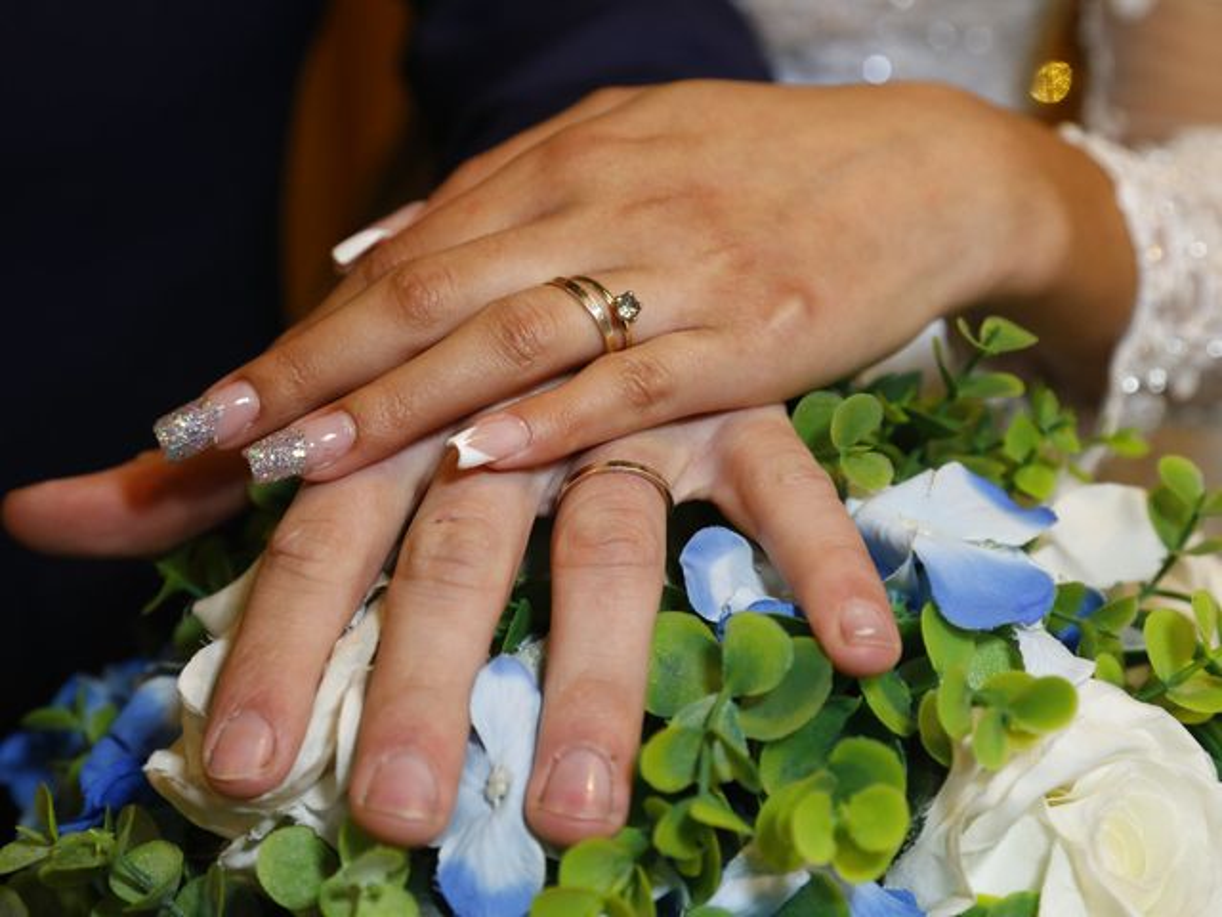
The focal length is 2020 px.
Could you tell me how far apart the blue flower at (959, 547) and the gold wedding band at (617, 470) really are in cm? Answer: about 7.5cm
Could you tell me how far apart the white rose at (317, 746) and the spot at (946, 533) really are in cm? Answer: about 11.6cm
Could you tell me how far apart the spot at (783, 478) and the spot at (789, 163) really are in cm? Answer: about 10.5cm
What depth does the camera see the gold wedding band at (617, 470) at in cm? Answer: about 39.5cm
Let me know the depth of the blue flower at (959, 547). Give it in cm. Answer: about 35.1cm
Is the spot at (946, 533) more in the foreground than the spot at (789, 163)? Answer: yes
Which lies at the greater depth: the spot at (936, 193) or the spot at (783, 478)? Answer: the spot at (936, 193)
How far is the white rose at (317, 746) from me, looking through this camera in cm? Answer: about 35.2cm
